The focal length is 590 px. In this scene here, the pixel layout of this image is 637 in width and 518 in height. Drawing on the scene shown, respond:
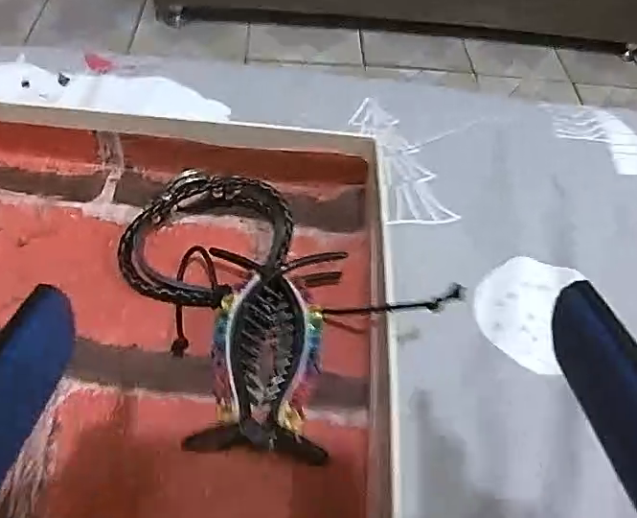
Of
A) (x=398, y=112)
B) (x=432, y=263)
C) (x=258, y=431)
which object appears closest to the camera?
(x=258, y=431)

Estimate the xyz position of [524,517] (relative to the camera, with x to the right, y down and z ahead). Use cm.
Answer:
(7.3, 9.8, 19.4)

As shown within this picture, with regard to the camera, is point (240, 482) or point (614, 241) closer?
point (240, 482)

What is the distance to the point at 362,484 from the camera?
0.200 m

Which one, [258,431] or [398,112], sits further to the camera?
[398,112]

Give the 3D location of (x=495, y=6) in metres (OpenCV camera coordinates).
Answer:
(0.481, -0.654, 1.425)

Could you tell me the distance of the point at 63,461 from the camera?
191mm

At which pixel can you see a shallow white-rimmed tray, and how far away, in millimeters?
(377,379), 205 millimeters

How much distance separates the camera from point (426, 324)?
23.6cm

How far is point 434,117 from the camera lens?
30.3 centimetres

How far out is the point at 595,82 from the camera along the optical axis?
60.59 inches

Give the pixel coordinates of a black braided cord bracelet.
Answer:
[208, 230]

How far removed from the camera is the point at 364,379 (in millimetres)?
222

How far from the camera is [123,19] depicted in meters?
1.470

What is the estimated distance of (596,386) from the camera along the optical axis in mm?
95

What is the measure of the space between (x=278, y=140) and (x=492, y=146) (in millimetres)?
116

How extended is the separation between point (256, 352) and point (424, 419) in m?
0.069

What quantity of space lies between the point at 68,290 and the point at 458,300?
0.160 metres

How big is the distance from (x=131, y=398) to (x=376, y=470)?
91 millimetres
